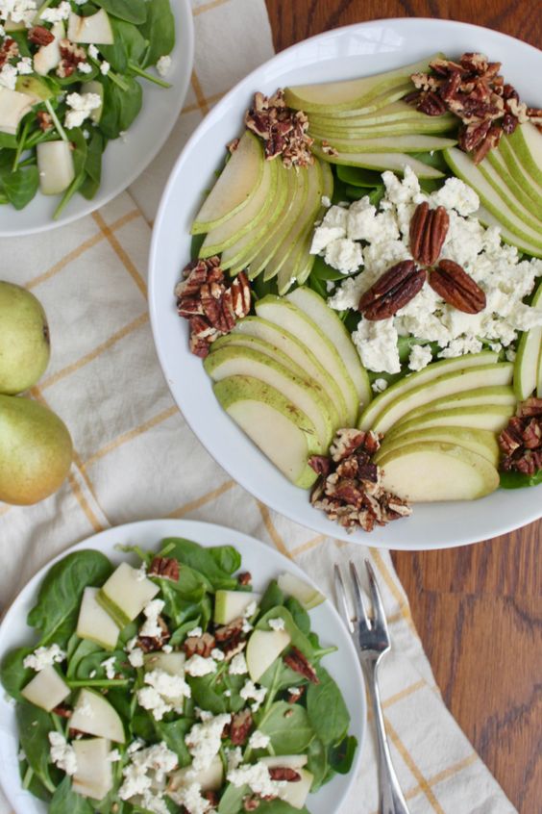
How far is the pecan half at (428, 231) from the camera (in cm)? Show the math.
Edge pixels: (438, 206), (420, 265)
Real span: about 3.0 cm
Apparent span = sqrt((438 - 420)^2 + (265 - 206)^2) = 62 px
Focal length: about 1780 px
Distance from the camera = focal length * real span / apparent span = 1780 * 3.0 / 62 = 86.1 cm
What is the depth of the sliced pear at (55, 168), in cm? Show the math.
Edge pixels: (56, 140), (56, 195)
Real span: about 2.8 cm
Apparent span = 195 - 140 = 55 px
Distance from the camera = focal length * real span / apparent span = 1780 * 2.8 / 55 = 90.6 cm
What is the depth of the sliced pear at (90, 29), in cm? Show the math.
Edge pixels: (67, 29), (112, 29)
Real span: about 2.3 cm
Apparent span = 112 - 67 = 45 px
Distance from the camera = focal length * real span / apparent span = 1780 * 2.3 / 45 = 91.0 cm
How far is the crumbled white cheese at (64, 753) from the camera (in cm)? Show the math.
Edge pixels: (58, 731), (66, 773)
Real span: about 2.2 cm
Apparent span = sqrt((66 - 58)^2 + (773 - 731)^2) = 43 px
Distance from the camera = focal length * real span / apparent span = 1780 * 2.2 / 43 = 91.1 cm
